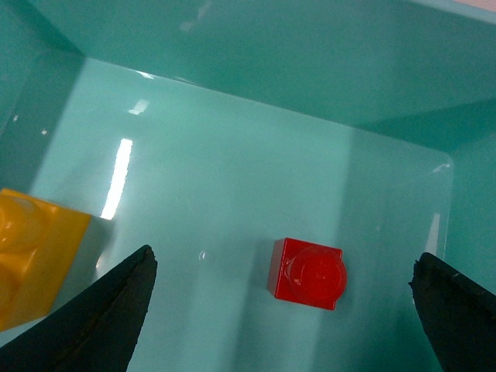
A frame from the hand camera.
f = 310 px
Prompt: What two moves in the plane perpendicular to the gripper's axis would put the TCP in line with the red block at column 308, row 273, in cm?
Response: Right: 1.5 cm / down: 2.8 cm

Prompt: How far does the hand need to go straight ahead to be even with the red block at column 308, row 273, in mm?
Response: About 25 mm

